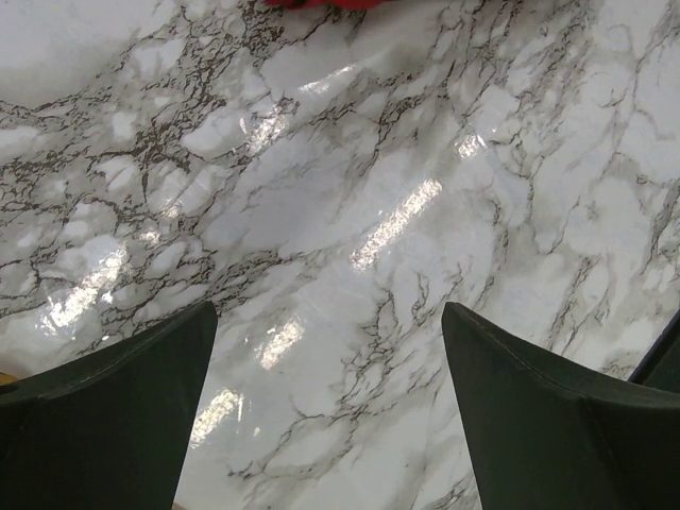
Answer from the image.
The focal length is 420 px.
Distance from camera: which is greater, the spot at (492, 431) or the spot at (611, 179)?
the spot at (611, 179)

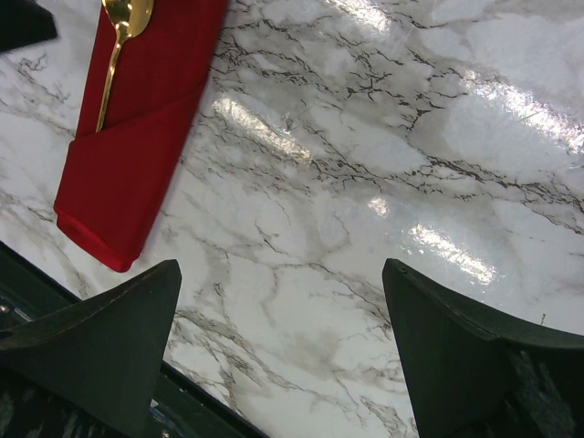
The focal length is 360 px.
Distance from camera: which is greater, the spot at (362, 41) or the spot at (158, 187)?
the spot at (158, 187)

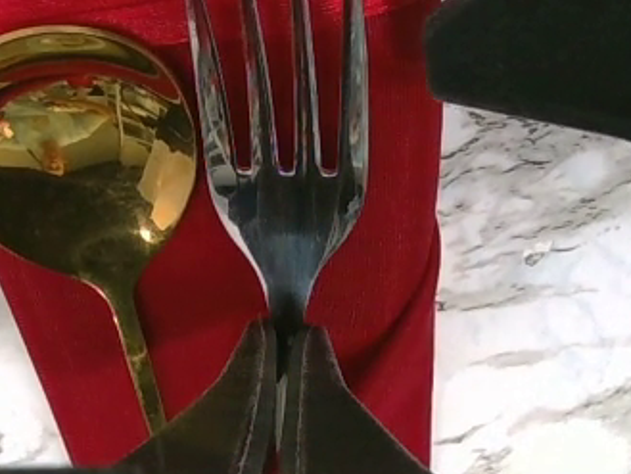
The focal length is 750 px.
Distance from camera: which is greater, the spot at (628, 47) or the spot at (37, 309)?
the spot at (37, 309)

